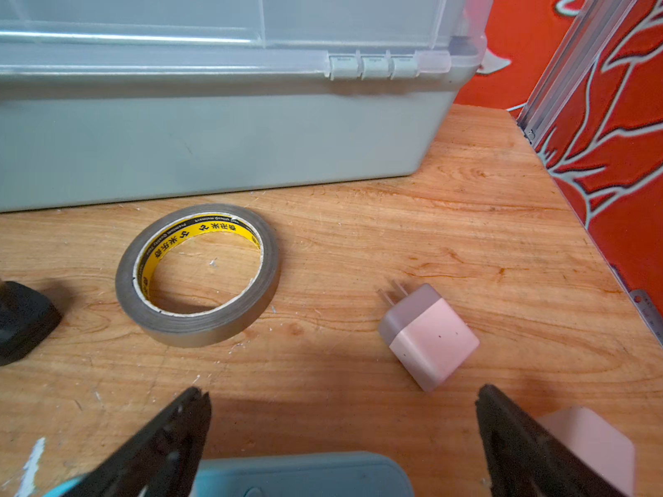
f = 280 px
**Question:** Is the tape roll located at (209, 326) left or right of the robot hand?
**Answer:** Left

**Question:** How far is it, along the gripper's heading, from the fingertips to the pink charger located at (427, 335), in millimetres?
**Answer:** 60 mm

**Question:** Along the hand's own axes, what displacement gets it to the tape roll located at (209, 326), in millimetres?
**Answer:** Left 75 mm, then down 22 mm, then forward 58 mm

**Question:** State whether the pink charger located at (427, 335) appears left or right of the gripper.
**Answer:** Right

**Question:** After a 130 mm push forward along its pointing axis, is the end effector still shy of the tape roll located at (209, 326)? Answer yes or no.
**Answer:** No

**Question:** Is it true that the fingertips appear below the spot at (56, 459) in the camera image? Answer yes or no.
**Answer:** No

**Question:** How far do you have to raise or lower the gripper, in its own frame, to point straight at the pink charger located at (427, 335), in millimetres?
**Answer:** Down 29 mm

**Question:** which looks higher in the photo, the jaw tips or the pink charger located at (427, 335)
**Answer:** The pink charger located at (427, 335)

